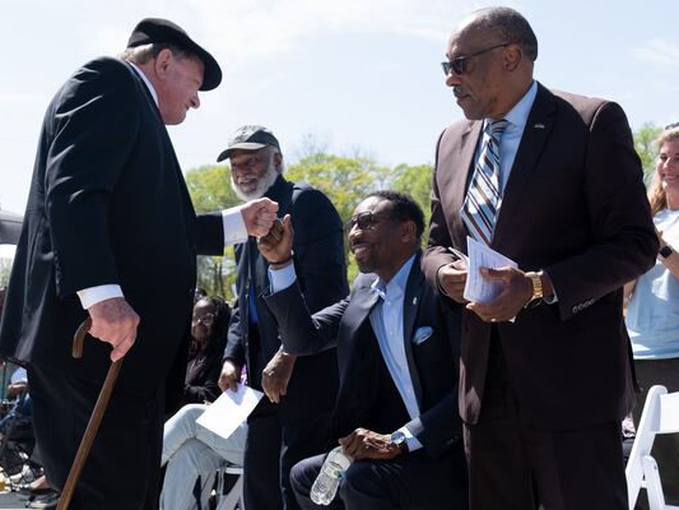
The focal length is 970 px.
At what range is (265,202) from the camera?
4.01 m

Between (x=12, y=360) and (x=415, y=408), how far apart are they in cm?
192

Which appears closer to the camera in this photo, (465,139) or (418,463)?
(465,139)

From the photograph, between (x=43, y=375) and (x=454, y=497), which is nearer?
(x=43, y=375)

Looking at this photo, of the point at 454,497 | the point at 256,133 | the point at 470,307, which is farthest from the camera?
the point at 256,133

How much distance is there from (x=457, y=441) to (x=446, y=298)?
1009 mm

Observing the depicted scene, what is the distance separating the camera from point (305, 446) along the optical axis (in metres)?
4.92

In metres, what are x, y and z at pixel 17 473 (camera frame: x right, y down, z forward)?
(-3.60, 2.44, 10.84)

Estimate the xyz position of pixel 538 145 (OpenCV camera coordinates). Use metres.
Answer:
(0.60, -0.33, 2.92)

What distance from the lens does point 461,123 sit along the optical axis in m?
3.42

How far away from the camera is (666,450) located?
4.47 metres

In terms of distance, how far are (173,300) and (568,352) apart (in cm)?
128

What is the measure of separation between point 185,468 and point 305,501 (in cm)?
208

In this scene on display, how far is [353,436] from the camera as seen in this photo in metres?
4.28

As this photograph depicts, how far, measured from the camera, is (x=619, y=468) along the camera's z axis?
9.33 ft

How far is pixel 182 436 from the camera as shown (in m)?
6.54

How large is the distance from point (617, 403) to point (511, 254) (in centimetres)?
53

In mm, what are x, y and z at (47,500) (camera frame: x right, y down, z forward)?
(-2701, 2270, 8989)

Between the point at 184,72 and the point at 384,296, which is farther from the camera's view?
the point at 384,296

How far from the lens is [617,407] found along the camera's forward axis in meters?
2.83

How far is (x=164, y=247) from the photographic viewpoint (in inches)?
125

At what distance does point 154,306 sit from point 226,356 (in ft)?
8.41

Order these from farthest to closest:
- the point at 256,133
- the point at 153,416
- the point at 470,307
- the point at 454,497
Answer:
the point at 256,133, the point at 454,497, the point at 153,416, the point at 470,307
